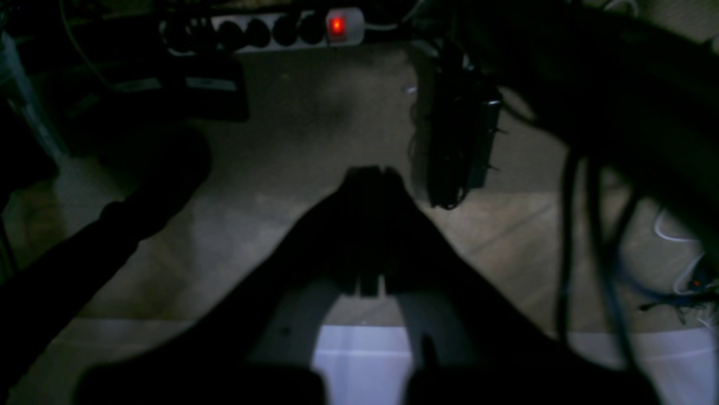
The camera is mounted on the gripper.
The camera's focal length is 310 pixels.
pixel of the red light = (337, 25)
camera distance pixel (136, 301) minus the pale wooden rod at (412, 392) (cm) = not in view
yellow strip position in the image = yellow strip not visible
